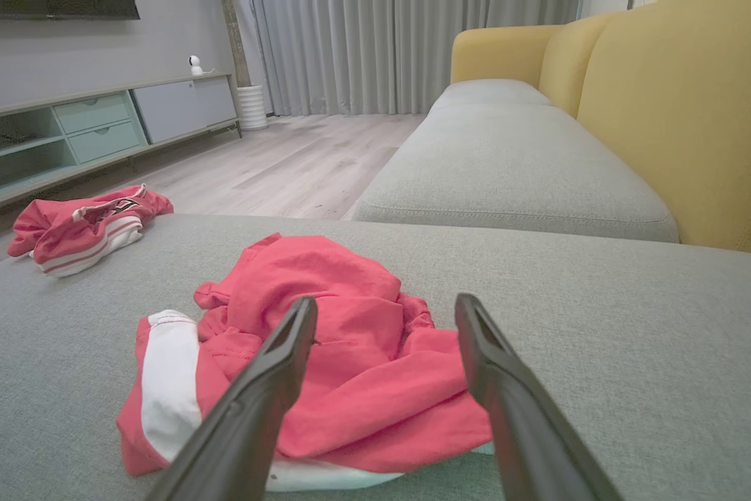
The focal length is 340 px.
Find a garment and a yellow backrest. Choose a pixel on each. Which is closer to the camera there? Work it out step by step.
Garment: pixel (72, 232), depth ≈ 36.9 cm
Yellow backrest: pixel (703, 92), depth ≈ 53.4 cm
Depths: 36.9 < 53.4
Closer to the camera: garment
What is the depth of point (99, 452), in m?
0.204
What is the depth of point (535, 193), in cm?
57.3
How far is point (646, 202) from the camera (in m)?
0.549
